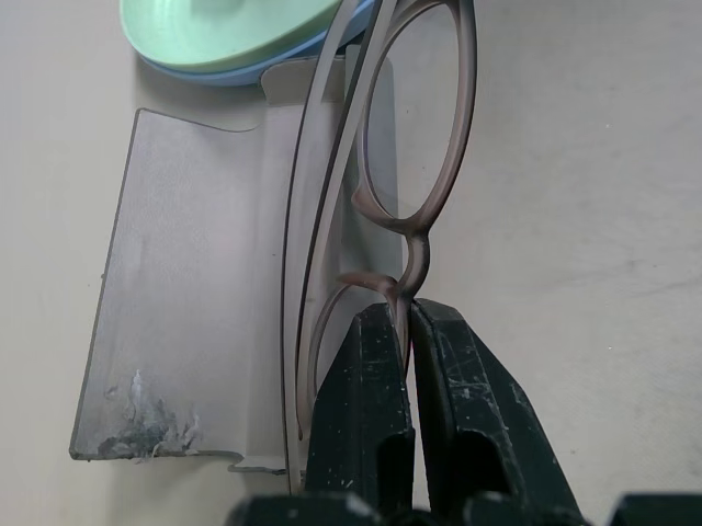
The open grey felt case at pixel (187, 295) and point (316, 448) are 12.8 cm apart.
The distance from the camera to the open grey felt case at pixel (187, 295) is 17.3 cm.
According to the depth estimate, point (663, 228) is 13.9 cm from the camera.
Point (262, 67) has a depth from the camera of 19.5 cm.
